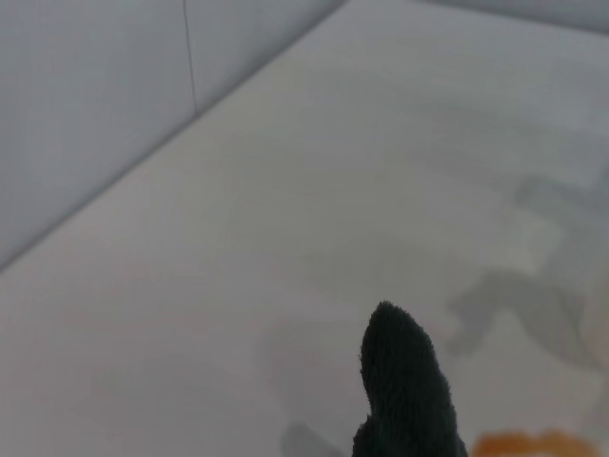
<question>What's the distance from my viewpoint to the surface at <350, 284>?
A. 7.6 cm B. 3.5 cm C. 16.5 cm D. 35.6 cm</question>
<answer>D.</answer>
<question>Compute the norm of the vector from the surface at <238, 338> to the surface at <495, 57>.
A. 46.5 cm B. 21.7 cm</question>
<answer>A.</answer>
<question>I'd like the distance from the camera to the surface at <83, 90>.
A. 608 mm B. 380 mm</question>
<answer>B.</answer>
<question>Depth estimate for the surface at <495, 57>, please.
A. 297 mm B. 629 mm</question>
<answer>B.</answer>
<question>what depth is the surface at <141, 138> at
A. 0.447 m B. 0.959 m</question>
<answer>A.</answer>
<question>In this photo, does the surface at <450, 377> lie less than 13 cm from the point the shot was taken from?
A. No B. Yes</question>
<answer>A.</answer>
